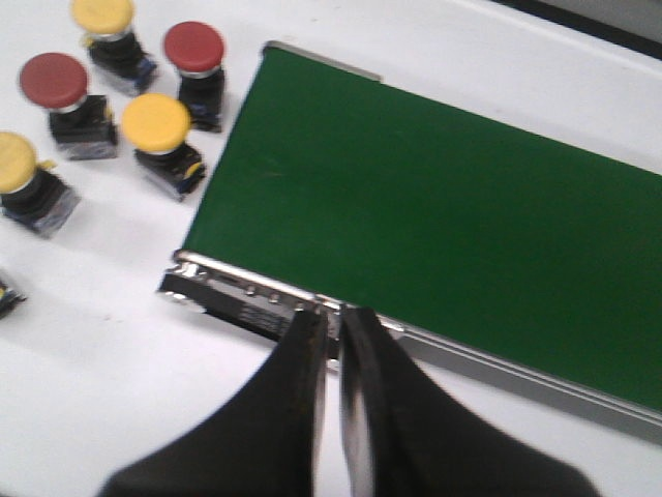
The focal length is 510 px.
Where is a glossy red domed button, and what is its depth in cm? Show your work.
Position in the image: (54, 78)
Edge pixels: (20, 80), (87, 80)
Apparent size = 87 - 20 = 67 px
Physical size ≈ 3.7 cm
Distance = focal length * physical size / apparent size = 510 * 3.7 / 67 = 28.2 cm
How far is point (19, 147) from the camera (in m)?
0.280
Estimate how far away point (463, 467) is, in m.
0.059
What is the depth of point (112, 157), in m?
0.360
